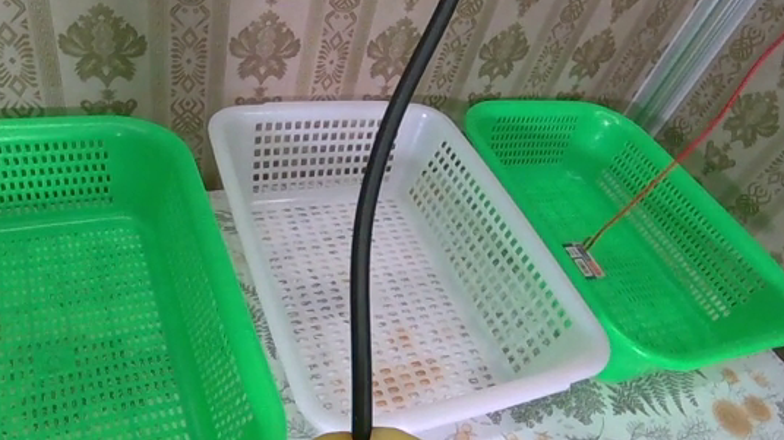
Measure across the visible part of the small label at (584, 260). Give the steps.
Real size ≈ 5.2 cm
Edges: (571, 244), (598, 278)
Apparent size = √((598 − 571)² + (278 − 244)²) = 43 px
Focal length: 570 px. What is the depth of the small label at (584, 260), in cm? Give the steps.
Depth = focal length × real size / apparent size = 570 × 5.2 / 43 = 68.9 cm
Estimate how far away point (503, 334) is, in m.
0.540
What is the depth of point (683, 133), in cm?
78.4
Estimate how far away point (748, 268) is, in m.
0.610
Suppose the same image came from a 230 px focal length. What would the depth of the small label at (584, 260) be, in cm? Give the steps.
Depth = focal length × real size / apparent size = 230 × 5.2 / 43 = 27.8 cm
